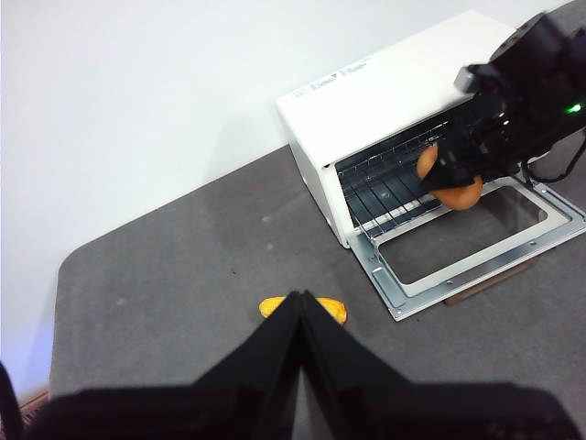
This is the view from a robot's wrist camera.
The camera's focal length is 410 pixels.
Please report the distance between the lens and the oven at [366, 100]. 58.9 centimetres
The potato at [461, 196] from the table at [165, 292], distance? 51.8 centimetres
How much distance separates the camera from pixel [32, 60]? 66.6 centimetres
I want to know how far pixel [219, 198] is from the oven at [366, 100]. 41.2 centimetres
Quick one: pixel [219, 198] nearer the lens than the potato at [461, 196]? nope
